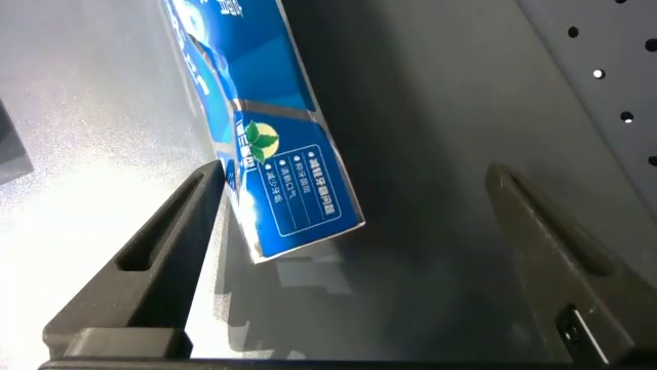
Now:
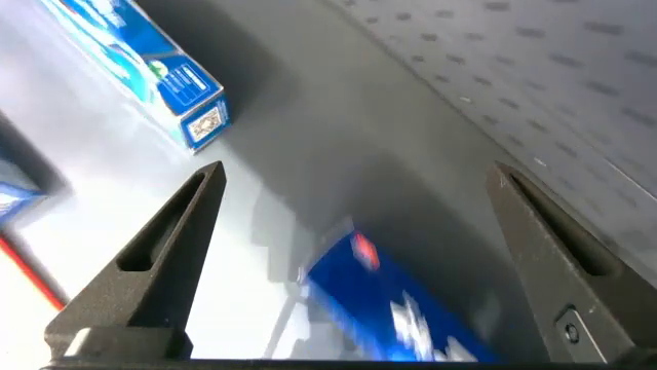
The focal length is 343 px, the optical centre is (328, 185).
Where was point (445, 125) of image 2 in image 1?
[627, 240]
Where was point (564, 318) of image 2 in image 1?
on the gripper
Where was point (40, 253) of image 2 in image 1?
out of view
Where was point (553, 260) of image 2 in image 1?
on the gripper
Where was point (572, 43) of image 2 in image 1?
out of view
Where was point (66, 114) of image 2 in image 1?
[41, 32]
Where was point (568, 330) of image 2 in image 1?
on the gripper
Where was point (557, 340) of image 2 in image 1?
on the gripper
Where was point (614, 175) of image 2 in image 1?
out of view
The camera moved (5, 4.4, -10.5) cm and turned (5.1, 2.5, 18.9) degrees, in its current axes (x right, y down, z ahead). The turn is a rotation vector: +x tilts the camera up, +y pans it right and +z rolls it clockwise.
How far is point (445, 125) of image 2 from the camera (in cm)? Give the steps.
Match in image 1: (627, 240)
Lens distortion: small
Corrected for the turn = (627, 240) rotated by (-5.1, -2.5, -18.9) degrees = (610, 173)
Shift in x = 610 - 445 = 165 px
Pixels from centre = 610 - 328 = 282 px
Depth = (focal length × move right - pixels from centre × move ahead) / shift = (343 × 5 - 282 × (-10.5)) / 165 = (1715 - (-2961)) / 165 = 4676 / 165 = 28.3 cm
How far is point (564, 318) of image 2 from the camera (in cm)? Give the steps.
Match in image 1: it moves with the camera, so can't triangulate
Depth by eye ≈ 8.6 cm
